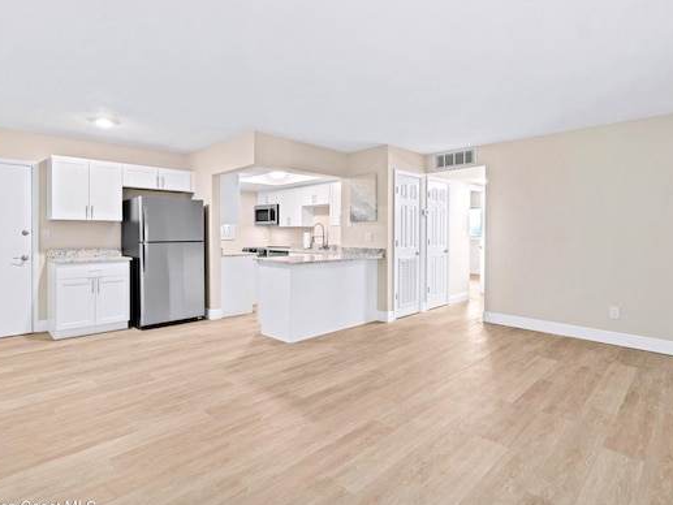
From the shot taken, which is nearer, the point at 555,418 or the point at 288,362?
the point at 555,418

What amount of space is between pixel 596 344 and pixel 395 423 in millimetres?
3118

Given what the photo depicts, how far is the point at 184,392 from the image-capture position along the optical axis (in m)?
2.94

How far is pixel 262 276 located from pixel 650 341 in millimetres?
4336

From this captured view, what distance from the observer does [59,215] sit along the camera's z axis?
15.2ft

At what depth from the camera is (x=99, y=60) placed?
2.77 meters

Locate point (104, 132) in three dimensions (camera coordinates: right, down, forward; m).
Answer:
(-2.79, -1.45, 4.59)

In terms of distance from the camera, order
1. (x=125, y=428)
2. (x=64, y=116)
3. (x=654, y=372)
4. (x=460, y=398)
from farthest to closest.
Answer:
1. (x=64, y=116)
2. (x=654, y=372)
3. (x=460, y=398)
4. (x=125, y=428)

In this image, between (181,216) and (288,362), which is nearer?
(288,362)

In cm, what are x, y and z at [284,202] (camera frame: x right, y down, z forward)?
(-112, -108, 821)

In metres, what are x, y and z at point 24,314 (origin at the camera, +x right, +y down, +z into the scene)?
(-3.80, 0.75, 4.63)

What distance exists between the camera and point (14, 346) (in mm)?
4117

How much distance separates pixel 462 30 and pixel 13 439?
3674 millimetres

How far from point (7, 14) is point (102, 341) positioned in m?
3.29

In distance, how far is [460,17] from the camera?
2.23 meters

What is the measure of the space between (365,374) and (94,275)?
3.56 m

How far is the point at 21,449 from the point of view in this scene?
2.16m

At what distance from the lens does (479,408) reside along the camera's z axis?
8.85 ft

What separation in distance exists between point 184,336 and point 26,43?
3.14m

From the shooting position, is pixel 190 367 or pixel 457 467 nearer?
pixel 457 467

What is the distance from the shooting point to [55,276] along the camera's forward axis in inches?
175

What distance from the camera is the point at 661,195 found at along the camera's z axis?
398 centimetres

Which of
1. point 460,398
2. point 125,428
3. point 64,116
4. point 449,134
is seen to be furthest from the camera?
point 449,134
